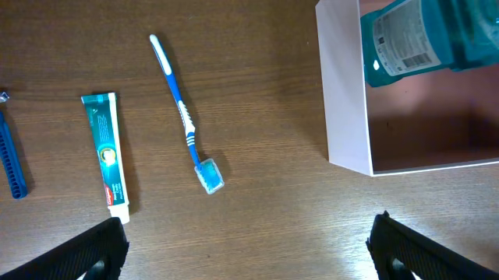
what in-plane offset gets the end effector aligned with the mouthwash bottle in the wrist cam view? right by 13.1 cm / up by 6.1 cm
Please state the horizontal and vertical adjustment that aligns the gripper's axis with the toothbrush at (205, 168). left by 5.0 cm / down by 8.4 cm
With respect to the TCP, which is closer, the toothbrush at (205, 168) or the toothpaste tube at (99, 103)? the toothbrush
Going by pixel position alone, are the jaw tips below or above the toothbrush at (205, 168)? below
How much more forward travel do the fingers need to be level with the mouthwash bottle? 12.9 cm
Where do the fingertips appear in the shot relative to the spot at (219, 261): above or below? above
